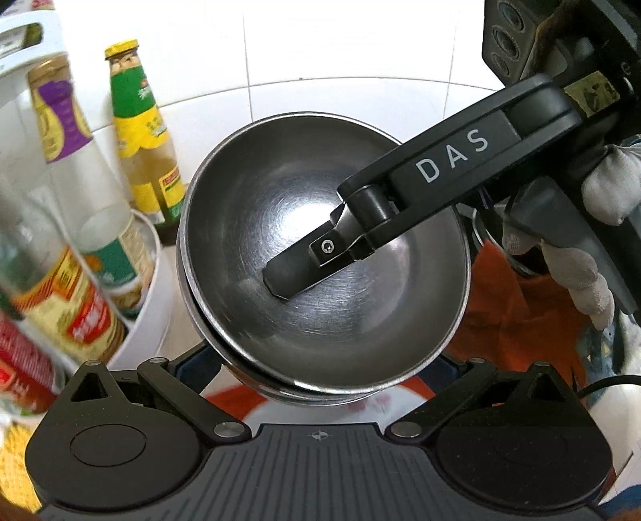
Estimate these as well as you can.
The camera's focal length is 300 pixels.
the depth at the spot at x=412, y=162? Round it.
3 in

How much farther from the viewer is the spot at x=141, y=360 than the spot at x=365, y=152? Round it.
3 in

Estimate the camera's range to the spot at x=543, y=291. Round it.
10 in

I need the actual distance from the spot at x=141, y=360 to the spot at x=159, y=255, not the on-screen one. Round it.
4 in

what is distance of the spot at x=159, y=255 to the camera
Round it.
11 in

